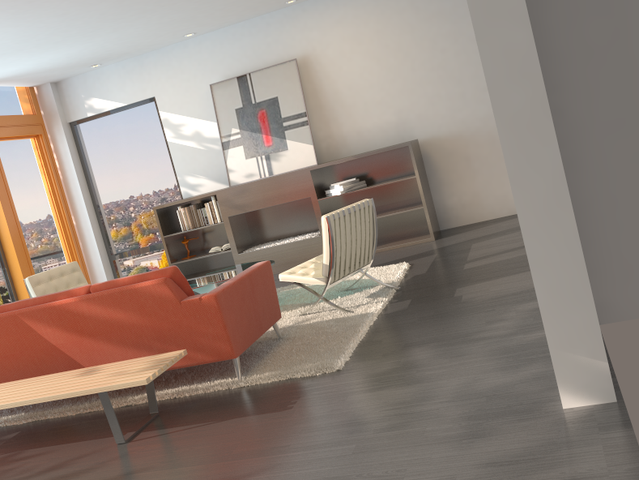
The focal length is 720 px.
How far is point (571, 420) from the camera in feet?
9.71

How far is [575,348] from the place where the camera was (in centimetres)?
302

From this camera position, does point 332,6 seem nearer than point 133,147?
Yes

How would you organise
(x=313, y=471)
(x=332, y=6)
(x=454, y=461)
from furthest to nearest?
(x=332, y=6) > (x=313, y=471) > (x=454, y=461)

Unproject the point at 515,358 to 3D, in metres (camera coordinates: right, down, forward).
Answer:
(1.04, 0.63, 3.82)

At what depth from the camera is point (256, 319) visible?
16.3 ft

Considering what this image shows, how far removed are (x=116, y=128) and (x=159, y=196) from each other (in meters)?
1.12

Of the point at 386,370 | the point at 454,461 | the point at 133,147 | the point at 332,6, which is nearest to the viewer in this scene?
the point at 454,461

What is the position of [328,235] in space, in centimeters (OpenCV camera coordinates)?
(7, -4, 559)

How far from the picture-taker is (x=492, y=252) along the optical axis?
6709 millimetres

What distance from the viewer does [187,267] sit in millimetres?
9568

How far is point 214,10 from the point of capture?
802 cm

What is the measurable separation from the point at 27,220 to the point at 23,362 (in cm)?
484

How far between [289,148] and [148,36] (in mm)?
2138

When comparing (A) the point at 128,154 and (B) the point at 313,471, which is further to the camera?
(A) the point at 128,154

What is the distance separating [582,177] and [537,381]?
1161mm

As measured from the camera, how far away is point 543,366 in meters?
3.61

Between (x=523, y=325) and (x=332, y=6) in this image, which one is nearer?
(x=523, y=325)

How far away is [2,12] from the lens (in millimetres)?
6135

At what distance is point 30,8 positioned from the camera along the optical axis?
6.22m

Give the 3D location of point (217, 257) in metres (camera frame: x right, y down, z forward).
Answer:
(-1.36, 0.23, 9.58)

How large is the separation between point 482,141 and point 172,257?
4144 millimetres

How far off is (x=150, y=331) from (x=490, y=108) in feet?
17.5
